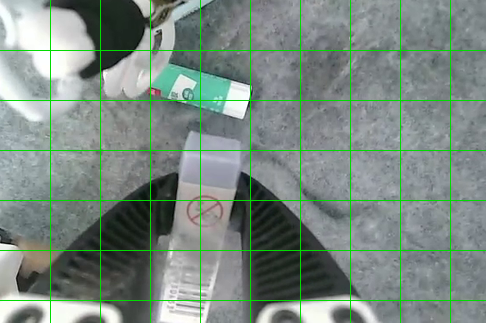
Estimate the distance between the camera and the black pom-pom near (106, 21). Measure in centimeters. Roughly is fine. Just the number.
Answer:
12
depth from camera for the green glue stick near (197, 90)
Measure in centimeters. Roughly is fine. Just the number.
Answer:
21
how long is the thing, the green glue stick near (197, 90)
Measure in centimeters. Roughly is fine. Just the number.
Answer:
5
